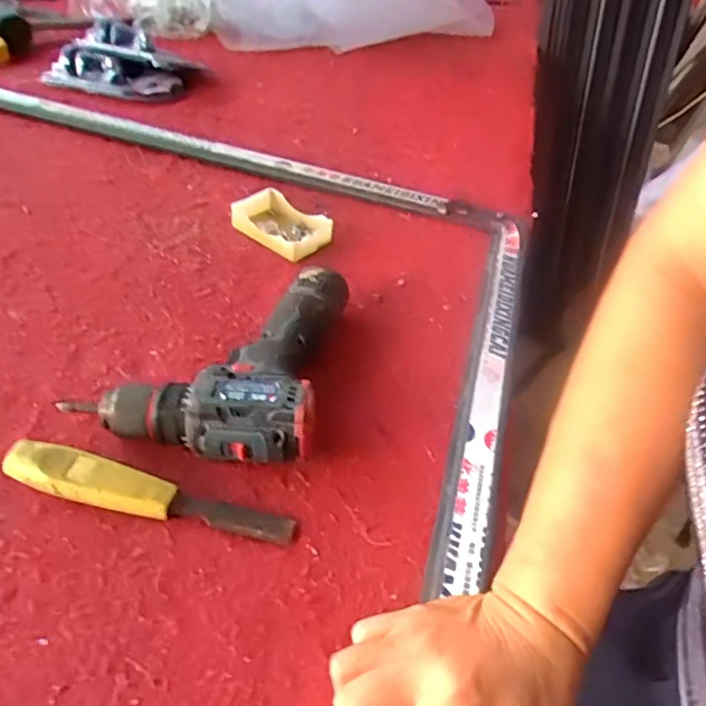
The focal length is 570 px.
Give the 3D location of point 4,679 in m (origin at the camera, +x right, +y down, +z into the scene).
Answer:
(-0.187, 0.175, 0.306)

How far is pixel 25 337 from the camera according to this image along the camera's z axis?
0.494 metres

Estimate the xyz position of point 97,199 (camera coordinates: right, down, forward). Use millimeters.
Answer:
(-292, -176, 654)

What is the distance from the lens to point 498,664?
275 millimetres

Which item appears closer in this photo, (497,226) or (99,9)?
(497,226)

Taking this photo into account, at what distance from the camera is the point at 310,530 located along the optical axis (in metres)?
0.386

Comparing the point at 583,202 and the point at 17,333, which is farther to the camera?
the point at 583,202

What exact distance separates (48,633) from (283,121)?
0.769 m

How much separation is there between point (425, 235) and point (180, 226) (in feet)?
0.917

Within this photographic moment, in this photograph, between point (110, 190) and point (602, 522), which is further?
point (110, 190)

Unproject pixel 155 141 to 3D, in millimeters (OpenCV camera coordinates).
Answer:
(-268, -287, 776)

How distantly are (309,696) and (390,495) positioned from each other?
142 millimetres

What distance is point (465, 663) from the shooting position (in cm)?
27.5

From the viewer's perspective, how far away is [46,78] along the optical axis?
0.897m

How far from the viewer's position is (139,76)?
36.04 inches

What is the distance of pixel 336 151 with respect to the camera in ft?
2.708

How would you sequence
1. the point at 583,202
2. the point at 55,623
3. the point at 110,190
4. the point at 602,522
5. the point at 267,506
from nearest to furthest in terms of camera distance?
the point at 602,522
the point at 55,623
the point at 267,506
the point at 110,190
the point at 583,202

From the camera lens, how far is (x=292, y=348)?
0.457 metres

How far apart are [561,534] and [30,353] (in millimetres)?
431

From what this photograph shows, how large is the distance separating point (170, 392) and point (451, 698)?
0.260 metres

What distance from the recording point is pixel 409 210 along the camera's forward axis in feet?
2.335

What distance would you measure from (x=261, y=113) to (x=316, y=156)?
170 millimetres

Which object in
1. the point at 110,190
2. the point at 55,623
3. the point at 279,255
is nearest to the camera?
the point at 55,623
